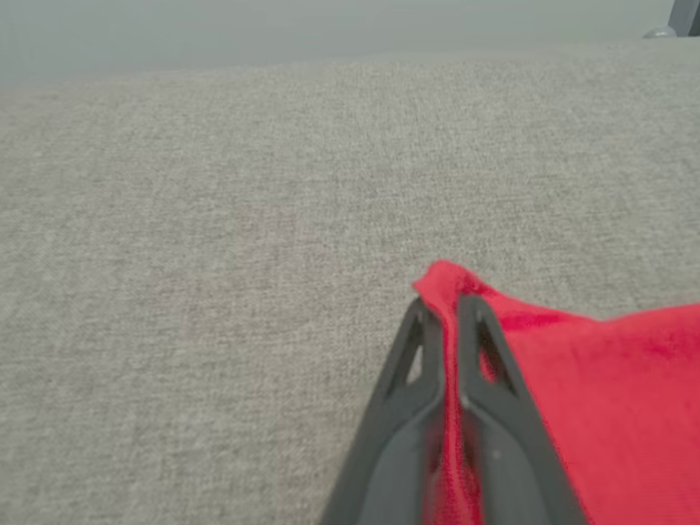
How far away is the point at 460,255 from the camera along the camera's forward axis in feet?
0.480

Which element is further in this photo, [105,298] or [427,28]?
[427,28]

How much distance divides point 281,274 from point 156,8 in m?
0.395

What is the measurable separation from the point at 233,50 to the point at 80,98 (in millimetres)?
253

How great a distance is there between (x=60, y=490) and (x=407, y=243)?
93mm

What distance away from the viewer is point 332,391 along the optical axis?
12.6cm

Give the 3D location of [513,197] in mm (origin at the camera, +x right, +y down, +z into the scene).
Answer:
(49, -20, 160)

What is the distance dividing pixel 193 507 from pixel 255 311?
47 millimetres

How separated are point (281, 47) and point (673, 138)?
0.384m

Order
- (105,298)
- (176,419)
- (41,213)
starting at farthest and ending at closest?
(41,213) → (105,298) → (176,419)

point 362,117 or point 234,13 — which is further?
point 234,13

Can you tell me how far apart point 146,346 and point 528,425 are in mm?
101

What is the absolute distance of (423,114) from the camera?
0.203m

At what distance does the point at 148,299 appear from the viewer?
0.154m

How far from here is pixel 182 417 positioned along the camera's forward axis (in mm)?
129

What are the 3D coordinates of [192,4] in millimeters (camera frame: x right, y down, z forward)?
(-125, -207, 458)

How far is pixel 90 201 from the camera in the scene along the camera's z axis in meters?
0.189

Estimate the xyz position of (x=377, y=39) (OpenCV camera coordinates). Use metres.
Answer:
(0.023, -0.196, 0.477)

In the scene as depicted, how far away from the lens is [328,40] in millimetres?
478

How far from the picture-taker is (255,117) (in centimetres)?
22.1

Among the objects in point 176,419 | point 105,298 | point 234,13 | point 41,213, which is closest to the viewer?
point 176,419

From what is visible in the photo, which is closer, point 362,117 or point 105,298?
point 105,298

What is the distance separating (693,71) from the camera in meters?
0.204
